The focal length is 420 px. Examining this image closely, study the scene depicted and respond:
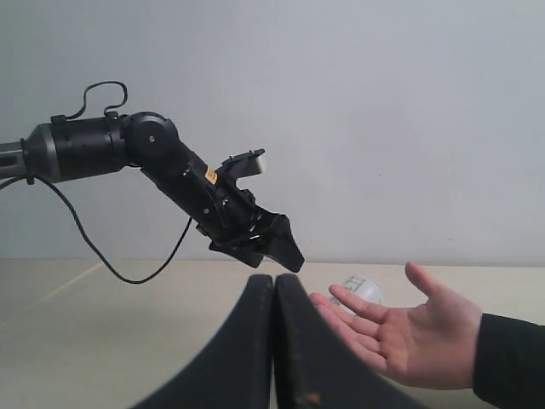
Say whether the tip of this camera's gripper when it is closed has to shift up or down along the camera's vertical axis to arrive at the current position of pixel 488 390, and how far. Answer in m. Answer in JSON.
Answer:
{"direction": "down", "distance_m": 0.121}

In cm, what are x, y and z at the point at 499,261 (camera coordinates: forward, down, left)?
(65.9, 11.4, -35.4)

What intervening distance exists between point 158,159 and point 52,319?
1.918ft

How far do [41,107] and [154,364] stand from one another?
656 mm

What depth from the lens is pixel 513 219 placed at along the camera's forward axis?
0.631m

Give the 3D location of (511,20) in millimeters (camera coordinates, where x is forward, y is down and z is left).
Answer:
(547, -215, -310)

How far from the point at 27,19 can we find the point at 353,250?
809 mm

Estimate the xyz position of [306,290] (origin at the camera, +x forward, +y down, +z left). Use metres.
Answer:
(0.703, 0.173, -0.059)

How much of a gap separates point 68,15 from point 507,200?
2.794 ft

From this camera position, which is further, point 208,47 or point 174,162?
point 208,47

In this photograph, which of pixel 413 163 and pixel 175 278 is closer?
pixel 413 163

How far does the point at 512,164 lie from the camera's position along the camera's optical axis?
607 millimetres

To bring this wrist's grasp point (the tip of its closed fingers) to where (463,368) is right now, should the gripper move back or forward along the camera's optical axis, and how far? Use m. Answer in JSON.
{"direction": "forward", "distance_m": 0.215}

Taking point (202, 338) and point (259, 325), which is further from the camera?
point (202, 338)

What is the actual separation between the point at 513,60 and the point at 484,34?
0.169 feet

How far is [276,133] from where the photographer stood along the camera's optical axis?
2.444 feet

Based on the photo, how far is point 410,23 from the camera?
0.598 metres

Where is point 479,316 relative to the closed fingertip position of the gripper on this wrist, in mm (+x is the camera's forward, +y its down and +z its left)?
(228, 72, -169)

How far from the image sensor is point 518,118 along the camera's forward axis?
58.3 cm

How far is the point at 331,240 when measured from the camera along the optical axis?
775 millimetres

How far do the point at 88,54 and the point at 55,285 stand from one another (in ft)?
1.732

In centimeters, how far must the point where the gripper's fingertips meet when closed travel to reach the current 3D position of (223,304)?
63.2

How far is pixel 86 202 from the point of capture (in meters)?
1.022

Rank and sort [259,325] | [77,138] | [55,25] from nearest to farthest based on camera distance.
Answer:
[259,325], [77,138], [55,25]

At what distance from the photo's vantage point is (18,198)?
3.713 ft

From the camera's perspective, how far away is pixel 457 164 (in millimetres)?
638

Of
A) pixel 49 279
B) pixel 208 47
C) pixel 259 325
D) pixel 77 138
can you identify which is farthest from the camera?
pixel 49 279
